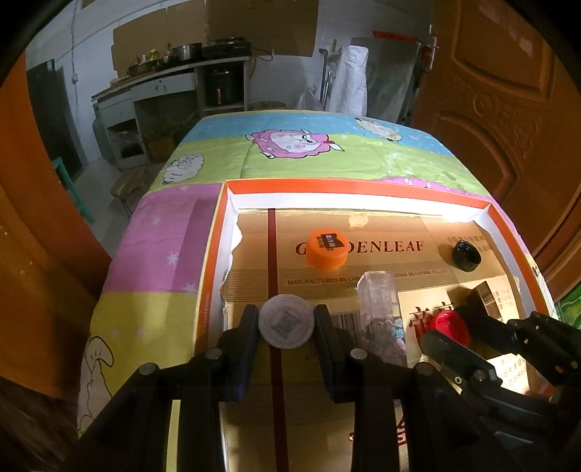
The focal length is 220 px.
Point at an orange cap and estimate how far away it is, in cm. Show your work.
Location: (326, 251)
Edge pixels: (306, 244), (348, 254)
Size in the image = √((348 − 306)² + (254 − 244)²) = 43 px
Physical size ≈ 2.9 cm
Distance from the camera = focal length × physical size ÷ size in the image = 220 × 2.9 ÷ 43 = 14.8 cm
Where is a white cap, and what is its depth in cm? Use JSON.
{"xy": [286, 326], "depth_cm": 11.4}
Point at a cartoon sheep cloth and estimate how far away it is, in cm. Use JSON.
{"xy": [291, 153], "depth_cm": 26.6}
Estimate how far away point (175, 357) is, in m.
0.111
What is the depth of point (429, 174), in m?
0.268
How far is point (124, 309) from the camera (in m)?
0.124
